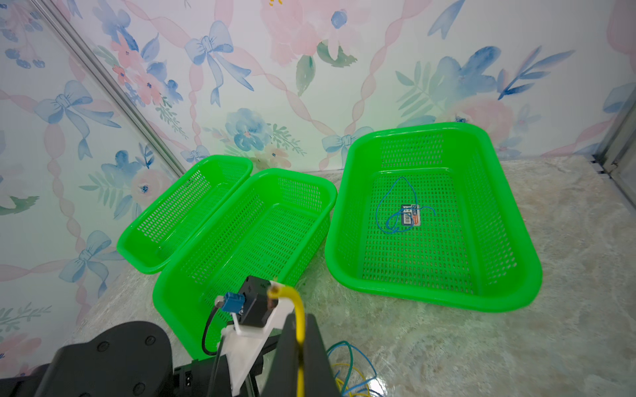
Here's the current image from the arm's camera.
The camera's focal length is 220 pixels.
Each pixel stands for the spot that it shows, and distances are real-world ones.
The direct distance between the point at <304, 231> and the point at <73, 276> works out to 26.4 in.
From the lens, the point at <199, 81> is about 24.4 in away.
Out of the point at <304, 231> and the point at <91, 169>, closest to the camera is the point at <304, 231>.
